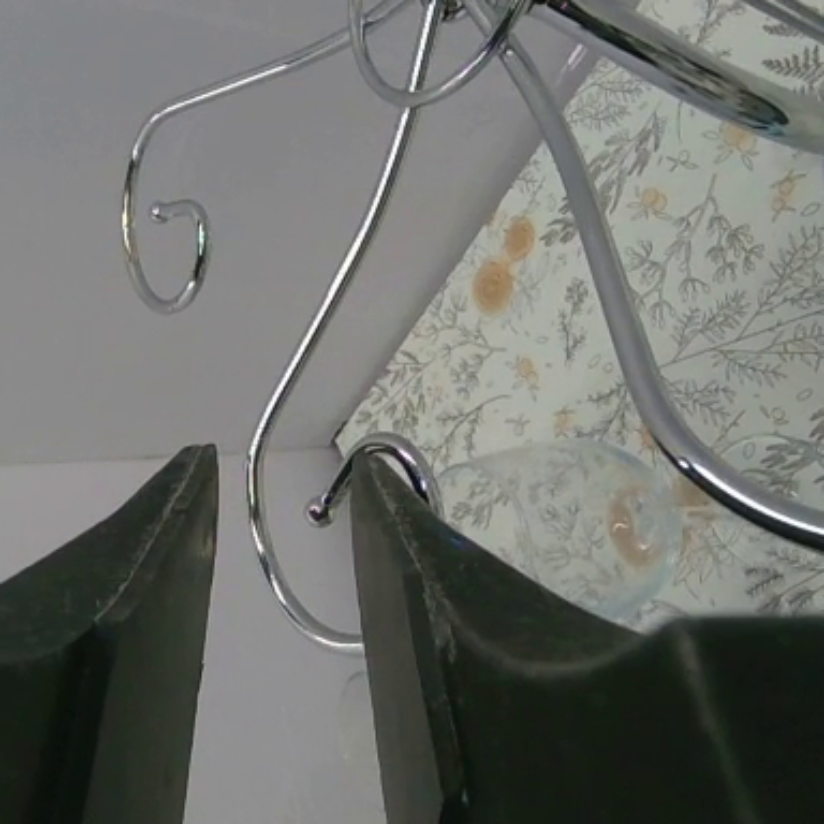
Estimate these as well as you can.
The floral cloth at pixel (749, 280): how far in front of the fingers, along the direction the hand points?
About 230 millimeters, forward only.

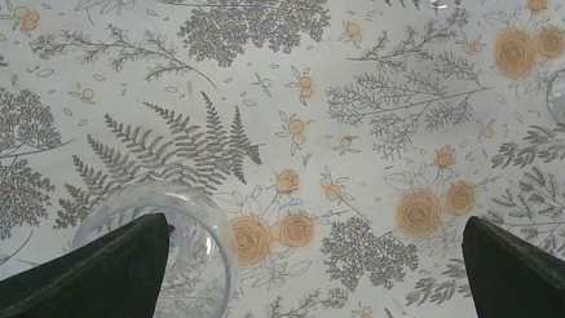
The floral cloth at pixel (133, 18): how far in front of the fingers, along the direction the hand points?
About 244 millimeters, forward only.

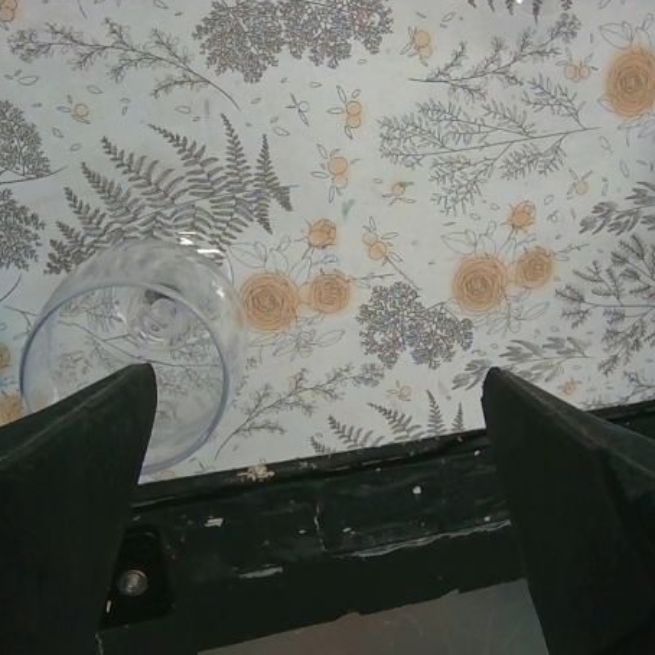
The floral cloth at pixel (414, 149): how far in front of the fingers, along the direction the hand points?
About 235 millimeters, forward only.

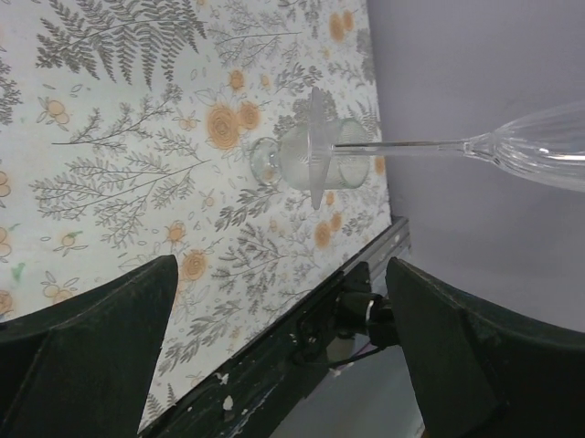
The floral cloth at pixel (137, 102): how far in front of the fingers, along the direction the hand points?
About 180 millimeters, forward only.

